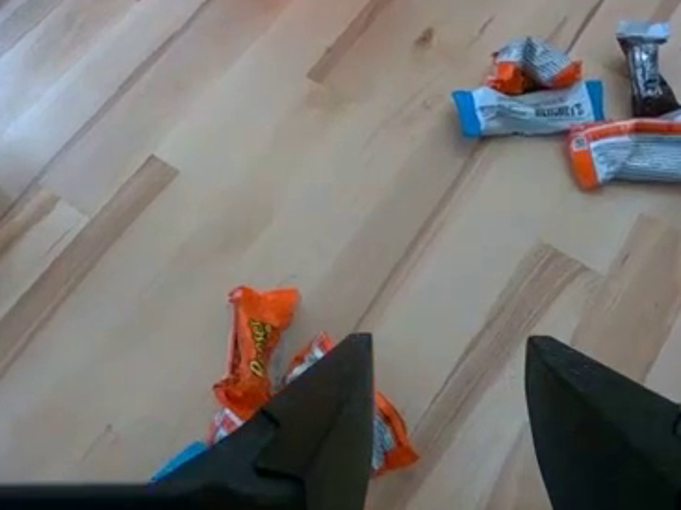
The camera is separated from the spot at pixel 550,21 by 15.1 in.
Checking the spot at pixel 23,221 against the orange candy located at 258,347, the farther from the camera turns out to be the spot at pixel 23,221.
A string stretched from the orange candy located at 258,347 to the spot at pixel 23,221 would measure 6.7 in.
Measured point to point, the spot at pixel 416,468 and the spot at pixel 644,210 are 7.6 in apart.
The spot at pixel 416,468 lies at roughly 11.6 in from the camera.
